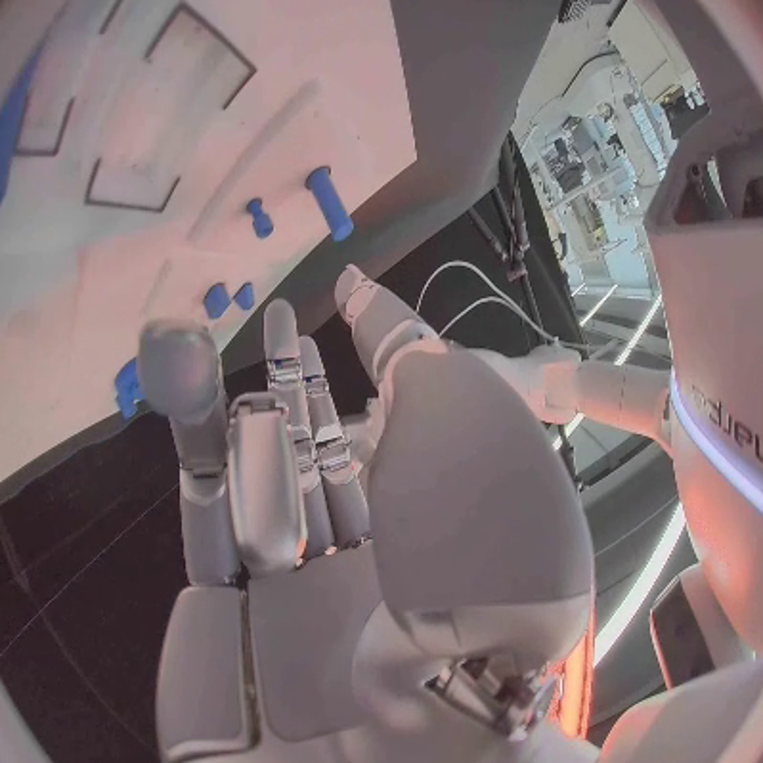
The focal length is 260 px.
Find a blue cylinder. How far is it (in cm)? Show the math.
Pixel: (318, 182)
Opposite edges: (315, 171), (344, 238)
Span in the image = √((344 - 315)² + (238 - 171)²) = 73 px
Physical span ≈ 4.7 cm
Depth = focal length · physical span / span in the image = 260 · 4.7 / 73 = 16.7 cm
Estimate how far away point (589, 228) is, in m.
2.305
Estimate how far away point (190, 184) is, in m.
0.095
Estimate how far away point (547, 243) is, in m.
1.162
